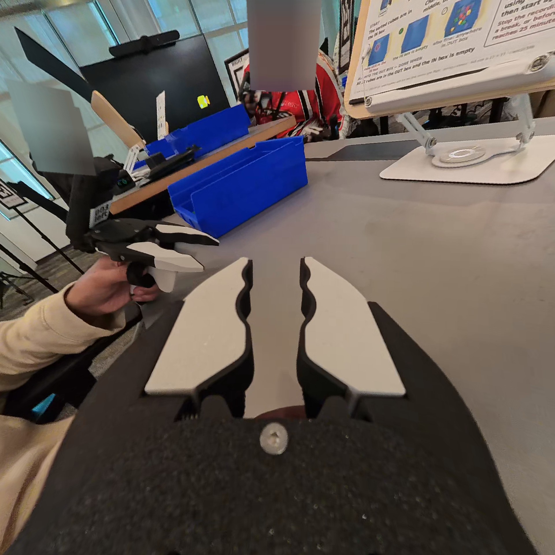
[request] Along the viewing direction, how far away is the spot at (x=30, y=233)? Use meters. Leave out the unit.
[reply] 3.810
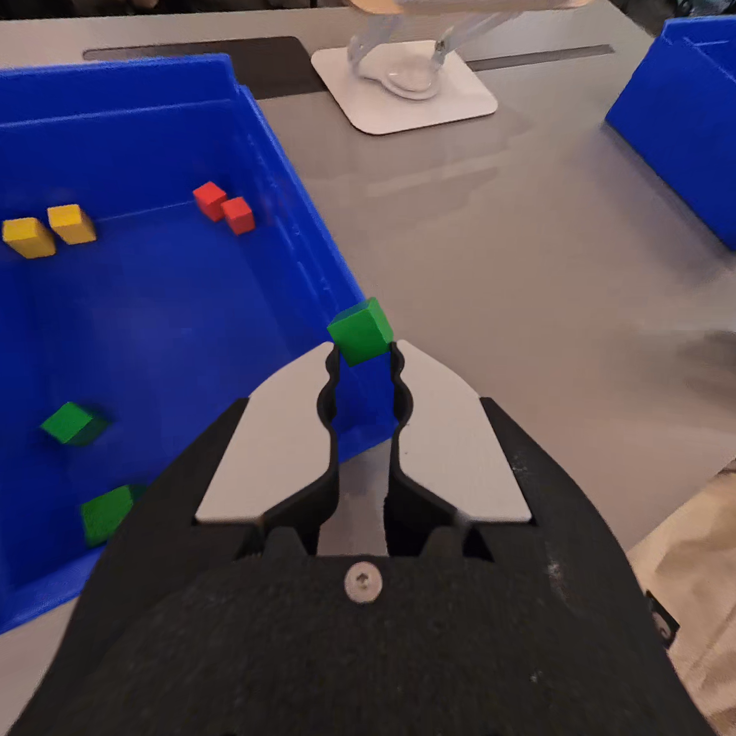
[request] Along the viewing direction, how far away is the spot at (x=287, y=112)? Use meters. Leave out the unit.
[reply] 0.365
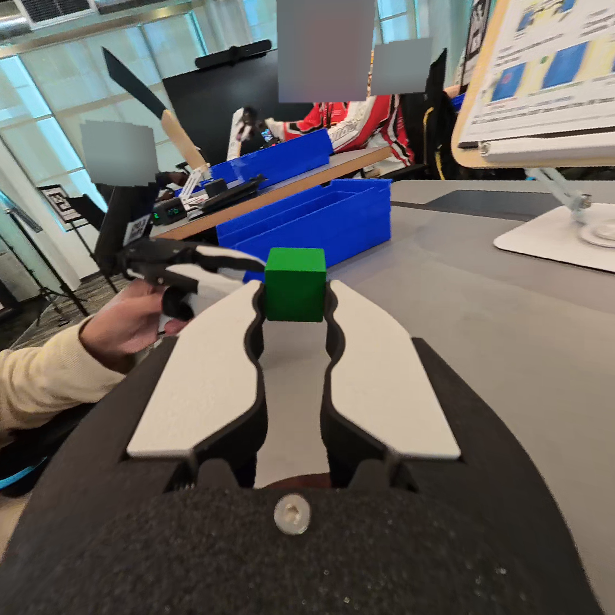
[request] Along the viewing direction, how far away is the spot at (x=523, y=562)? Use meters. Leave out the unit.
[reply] 0.049
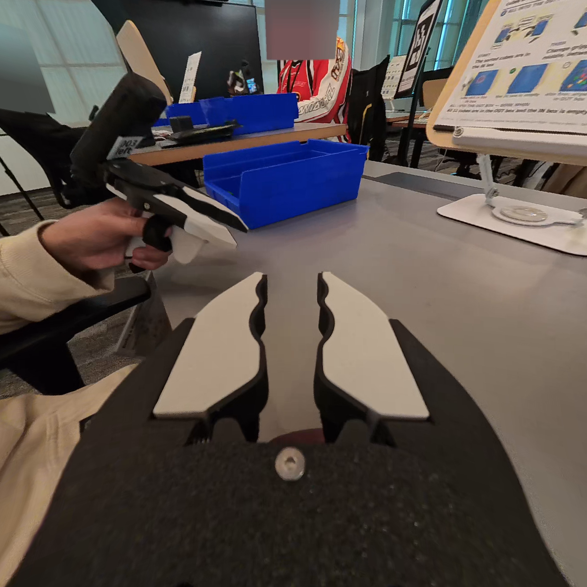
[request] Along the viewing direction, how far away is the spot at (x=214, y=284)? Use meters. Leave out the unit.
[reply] 0.328
